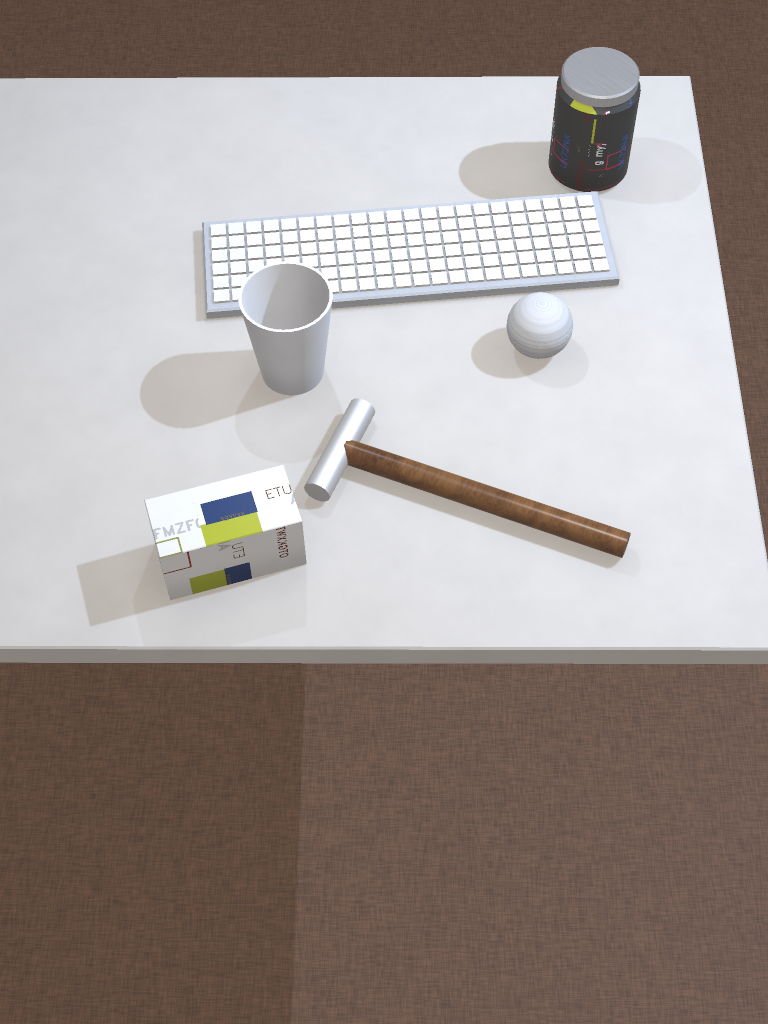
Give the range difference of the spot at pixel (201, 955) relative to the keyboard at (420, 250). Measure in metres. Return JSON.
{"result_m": 0.42}
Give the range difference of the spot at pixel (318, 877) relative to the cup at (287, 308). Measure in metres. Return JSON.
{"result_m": 0.58}
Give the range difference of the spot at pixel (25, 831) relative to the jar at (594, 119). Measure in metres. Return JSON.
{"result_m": 0.55}
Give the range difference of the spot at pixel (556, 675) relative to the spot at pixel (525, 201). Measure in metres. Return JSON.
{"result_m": 0.61}
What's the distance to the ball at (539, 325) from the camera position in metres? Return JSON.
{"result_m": 1.47}
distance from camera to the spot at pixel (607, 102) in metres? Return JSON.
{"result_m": 1.54}
